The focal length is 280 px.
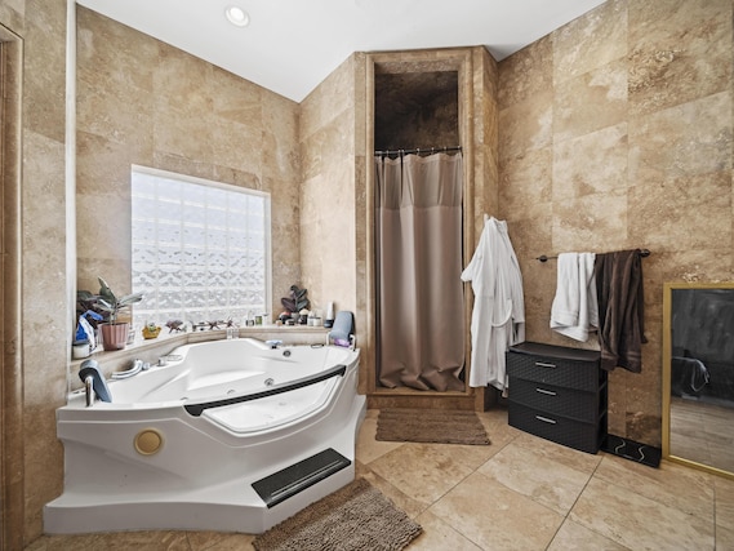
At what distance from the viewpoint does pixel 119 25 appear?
81.8 inches

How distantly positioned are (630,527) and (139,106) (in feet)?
12.8

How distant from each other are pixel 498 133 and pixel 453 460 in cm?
256

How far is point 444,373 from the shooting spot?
7.89 ft

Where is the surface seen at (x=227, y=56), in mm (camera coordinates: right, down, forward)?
(-1202, -1886, 2401)

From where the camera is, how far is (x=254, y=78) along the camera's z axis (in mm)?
2665

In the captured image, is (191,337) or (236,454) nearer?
(236,454)

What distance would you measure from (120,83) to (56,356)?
205 cm

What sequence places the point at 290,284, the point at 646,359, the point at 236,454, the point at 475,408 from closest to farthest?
1. the point at 236,454
2. the point at 646,359
3. the point at 475,408
4. the point at 290,284

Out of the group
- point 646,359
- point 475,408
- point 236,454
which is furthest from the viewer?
point 475,408

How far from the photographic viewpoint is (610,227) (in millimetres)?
1926

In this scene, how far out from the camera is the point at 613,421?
193 centimetres

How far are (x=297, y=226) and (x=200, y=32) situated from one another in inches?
66.9

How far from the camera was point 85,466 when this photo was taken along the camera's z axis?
1.24 meters

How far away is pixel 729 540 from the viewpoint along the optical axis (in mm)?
1183

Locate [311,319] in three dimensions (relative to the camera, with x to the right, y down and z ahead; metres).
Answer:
(-0.53, 0.42, 2.66)

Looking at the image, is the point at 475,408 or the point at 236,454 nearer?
the point at 236,454

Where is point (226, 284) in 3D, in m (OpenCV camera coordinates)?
(-1.35, 0.09, 2.67)

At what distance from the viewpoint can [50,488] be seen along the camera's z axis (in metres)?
1.22

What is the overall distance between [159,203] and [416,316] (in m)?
2.34

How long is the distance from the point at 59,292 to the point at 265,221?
179 cm

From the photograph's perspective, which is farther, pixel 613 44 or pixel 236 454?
pixel 613 44

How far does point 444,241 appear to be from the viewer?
7.84ft
